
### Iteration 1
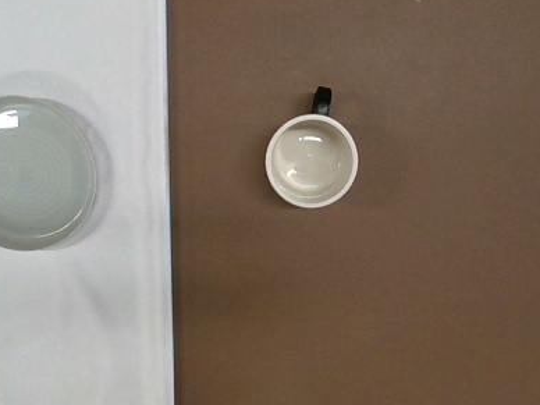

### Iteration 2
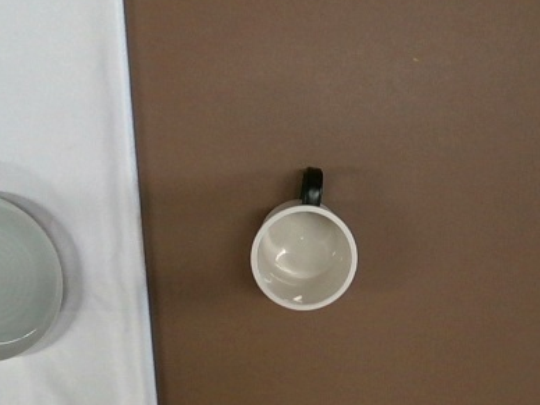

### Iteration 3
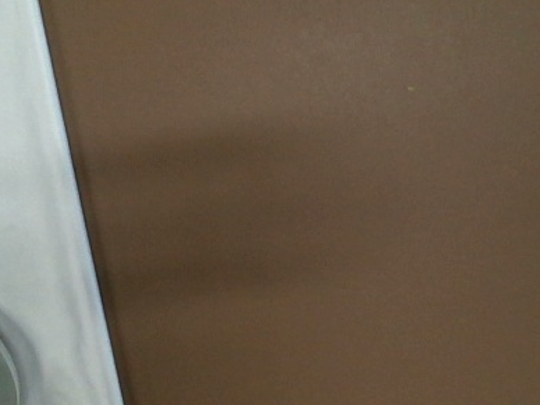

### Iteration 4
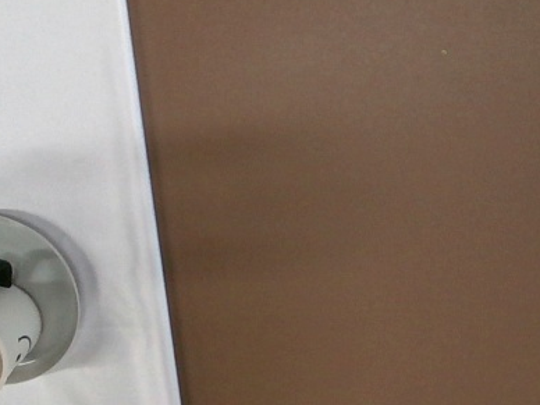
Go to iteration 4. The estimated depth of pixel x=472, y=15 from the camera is 48.8 centimetres.
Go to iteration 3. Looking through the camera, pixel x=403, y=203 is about 45.5 centimetres away.
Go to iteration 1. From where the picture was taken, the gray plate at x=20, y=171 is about 65.1 centimetres away.
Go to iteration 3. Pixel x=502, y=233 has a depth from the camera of 45.8 centimetres.
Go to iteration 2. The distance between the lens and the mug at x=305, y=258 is 56.0 centimetres.
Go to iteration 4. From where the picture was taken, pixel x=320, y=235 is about 53.3 centimetres away.
